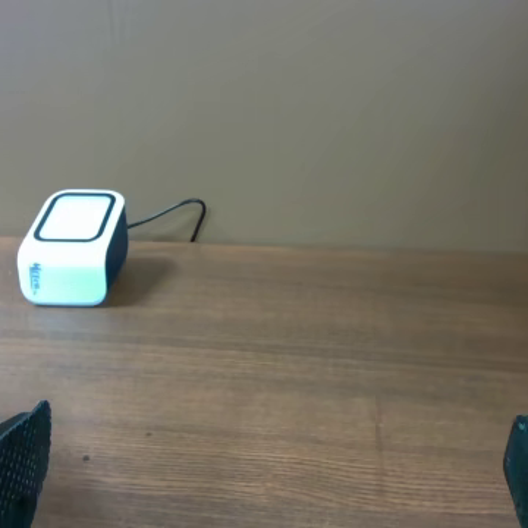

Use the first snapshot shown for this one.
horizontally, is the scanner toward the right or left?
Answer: left
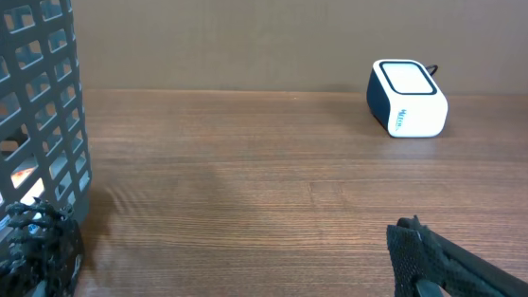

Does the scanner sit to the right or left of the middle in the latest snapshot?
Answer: right
